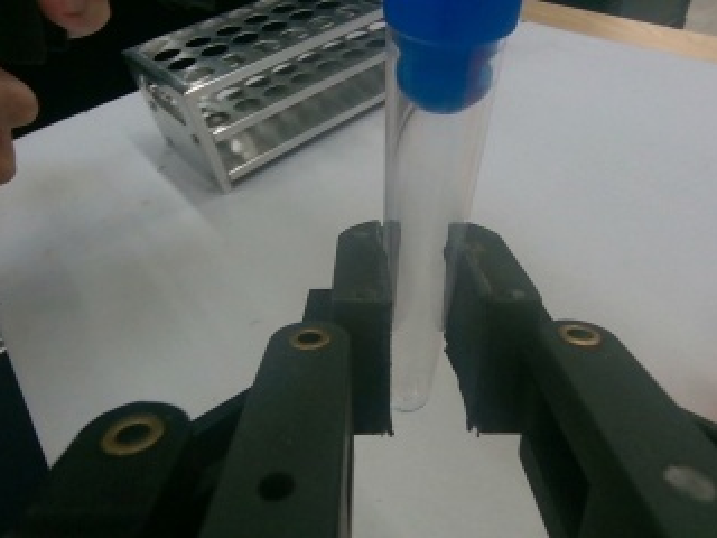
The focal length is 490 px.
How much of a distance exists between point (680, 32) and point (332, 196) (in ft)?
1.305

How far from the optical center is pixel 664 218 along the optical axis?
0.258 metres

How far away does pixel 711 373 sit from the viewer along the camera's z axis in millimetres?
193

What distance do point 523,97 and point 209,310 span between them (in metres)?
0.277

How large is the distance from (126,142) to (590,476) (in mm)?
430

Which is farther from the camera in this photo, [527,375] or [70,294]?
[70,294]

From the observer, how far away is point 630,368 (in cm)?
6.4

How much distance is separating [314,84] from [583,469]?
323 mm

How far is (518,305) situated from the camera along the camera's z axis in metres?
0.075

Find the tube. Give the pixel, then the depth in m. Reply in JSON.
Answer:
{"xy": [433, 189], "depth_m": 0.066}

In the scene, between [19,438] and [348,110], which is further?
[348,110]

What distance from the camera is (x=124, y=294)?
0.918 ft

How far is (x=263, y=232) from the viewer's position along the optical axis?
0.300 meters

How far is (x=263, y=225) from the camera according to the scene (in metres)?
0.304

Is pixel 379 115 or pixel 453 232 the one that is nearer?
pixel 453 232

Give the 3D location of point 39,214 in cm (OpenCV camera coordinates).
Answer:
(-22.4, -3.9, 35.0)

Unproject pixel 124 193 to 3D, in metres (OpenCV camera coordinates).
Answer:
(-0.166, -0.053, 0.352)

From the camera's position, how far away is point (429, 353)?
0.316 ft
